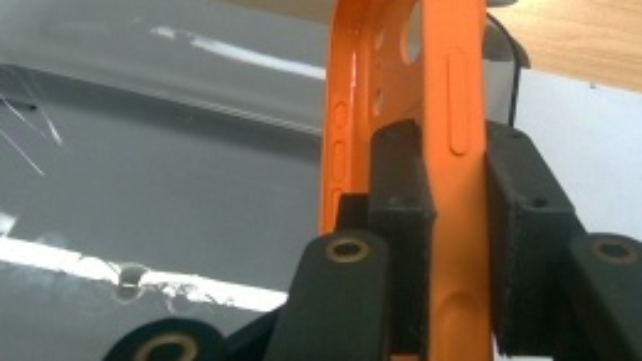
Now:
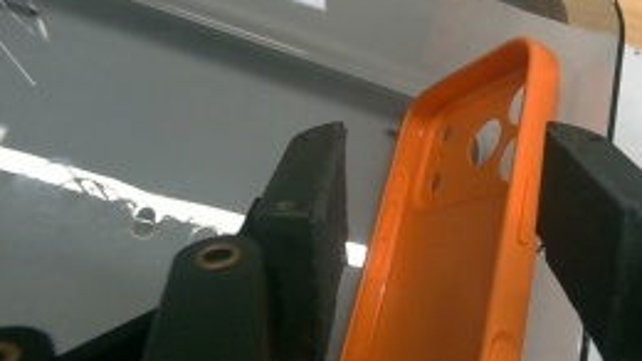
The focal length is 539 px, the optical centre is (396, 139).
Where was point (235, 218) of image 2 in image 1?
[214, 282]
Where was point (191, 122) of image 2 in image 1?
[170, 191]
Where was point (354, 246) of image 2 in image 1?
hidden
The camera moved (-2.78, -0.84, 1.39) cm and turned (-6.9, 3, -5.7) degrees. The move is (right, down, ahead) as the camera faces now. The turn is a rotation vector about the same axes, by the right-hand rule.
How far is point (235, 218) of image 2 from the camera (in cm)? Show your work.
Match in image 1: (214, 282)
Lens distortion: small
Corrected for the turn = (214, 282) rotated by (6.9, -3, 5.7) degrees = (176, 197)
Parallax in x = 176 − 235 = -59 px
Pixels from centre = 176 − 396 = -220 px
Depth = (focal length × move right − pixels from centre × move ahead) / parallax = (539 × (-2.78) − (-220) × 1.39) / (-59) = (-1498.42 − (-305.8)) / (-59) = -1192.62 / (-59) = 20.2 cm
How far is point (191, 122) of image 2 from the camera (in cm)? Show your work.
Match in image 1: (170, 191)
Lens distortion: small
Corrected for the turn = (170, 191) rotated by (6.9, -3, 5.7) degrees = (136, 102)
Parallax in x = 136 − 191 = -55 px
Pixels from centre = 136 − 396 = -260 px
Depth = (focal length × move right − pixels from centre × move ahead) / parallax = (539 × (-2.78) − (-260) × 1.39) / (-55) = (-1498.42 − (-361.4)) / (-55) = -1137.02 / (-55) = 20.7 cm
